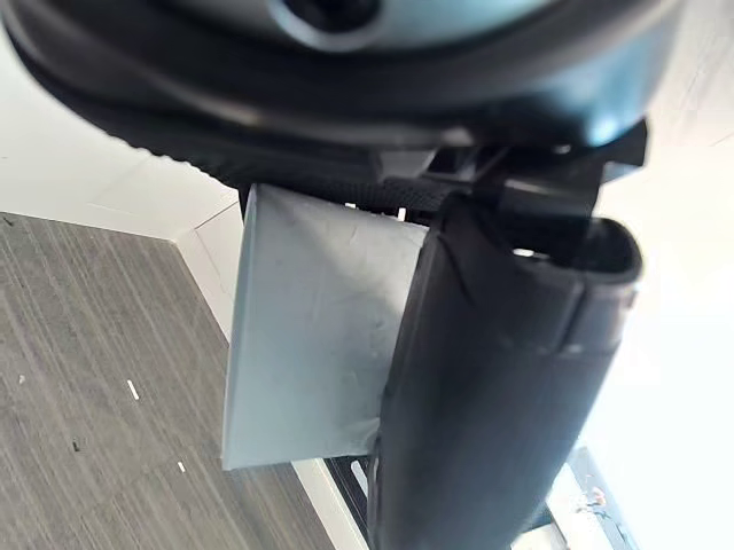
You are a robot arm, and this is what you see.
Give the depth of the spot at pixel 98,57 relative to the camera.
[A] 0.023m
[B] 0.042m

[B] 0.042m

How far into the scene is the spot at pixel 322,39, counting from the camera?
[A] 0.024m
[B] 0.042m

[B] 0.042m

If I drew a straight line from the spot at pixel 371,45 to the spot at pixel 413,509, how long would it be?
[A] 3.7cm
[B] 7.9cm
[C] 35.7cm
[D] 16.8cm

[B] 7.9cm

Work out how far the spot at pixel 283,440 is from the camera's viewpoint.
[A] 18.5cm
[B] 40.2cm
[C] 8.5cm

[C] 8.5cm

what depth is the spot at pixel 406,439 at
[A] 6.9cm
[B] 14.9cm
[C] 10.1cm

[A] 6.9cm

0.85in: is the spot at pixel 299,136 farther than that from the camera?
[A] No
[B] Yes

[B] Yes

